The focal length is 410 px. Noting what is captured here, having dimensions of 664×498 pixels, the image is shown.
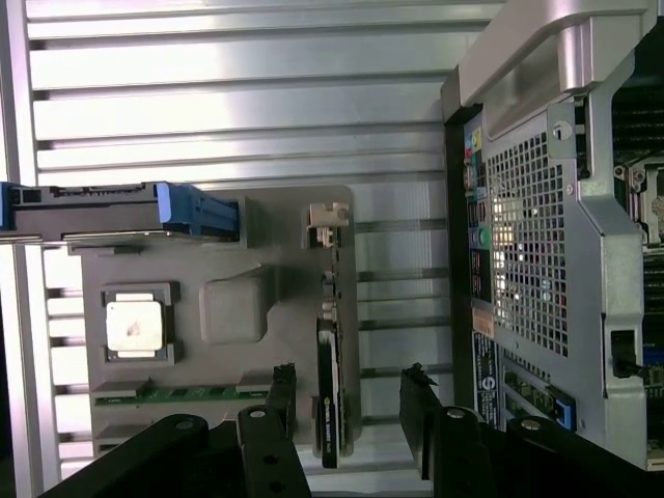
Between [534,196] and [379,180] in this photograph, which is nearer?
[534,196]

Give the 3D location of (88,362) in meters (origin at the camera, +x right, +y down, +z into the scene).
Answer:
(-0.193, 0.087, 0.323)

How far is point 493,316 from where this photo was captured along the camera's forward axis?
277 millimetres

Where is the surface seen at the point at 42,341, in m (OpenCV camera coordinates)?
(-0.237, 0.072, 0.331)

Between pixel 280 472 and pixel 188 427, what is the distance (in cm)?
2.9

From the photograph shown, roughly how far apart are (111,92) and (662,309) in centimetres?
47.0

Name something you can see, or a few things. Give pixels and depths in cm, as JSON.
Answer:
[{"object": "dark printed sticker", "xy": [485, 379], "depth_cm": 31.8}, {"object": "processor", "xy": [136, 325], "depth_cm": 30.8}, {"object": "gpu", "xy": [328, 394], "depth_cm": 25.3}]

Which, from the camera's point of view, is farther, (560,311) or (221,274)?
(221,274)

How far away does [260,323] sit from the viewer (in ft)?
0.62

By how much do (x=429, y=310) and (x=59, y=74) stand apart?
0.36 m

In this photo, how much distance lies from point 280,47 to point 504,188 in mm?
208

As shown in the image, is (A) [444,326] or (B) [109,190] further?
(A) [444,326]

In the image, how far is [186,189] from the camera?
0.581 ft

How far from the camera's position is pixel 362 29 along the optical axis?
1.070 feet

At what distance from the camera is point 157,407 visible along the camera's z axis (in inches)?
12.72

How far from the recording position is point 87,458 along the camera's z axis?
334mm

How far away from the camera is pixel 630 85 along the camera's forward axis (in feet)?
1.00

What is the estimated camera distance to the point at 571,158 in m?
0.18
